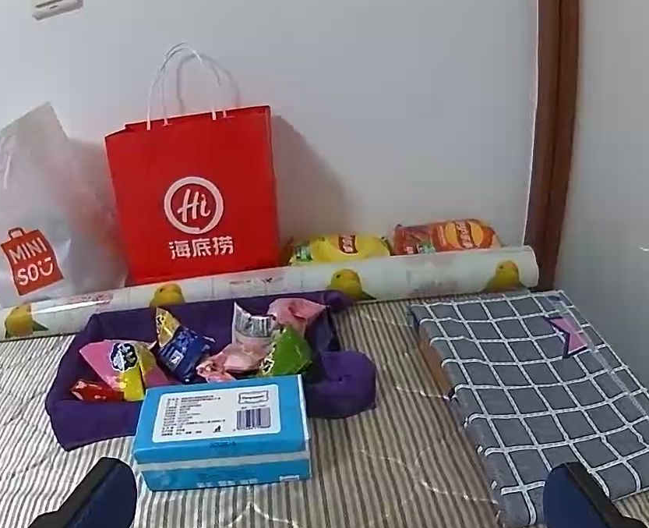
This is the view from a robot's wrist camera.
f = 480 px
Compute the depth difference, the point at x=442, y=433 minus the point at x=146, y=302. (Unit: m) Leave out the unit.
-0.187
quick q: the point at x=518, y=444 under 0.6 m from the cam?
yes
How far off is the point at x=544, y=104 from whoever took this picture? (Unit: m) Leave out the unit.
0.726
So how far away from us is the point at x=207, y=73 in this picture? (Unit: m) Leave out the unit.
0.682
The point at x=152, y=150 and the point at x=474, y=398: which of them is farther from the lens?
point at x=152, y=150
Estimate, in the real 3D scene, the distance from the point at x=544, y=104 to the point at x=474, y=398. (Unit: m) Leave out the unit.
0.548
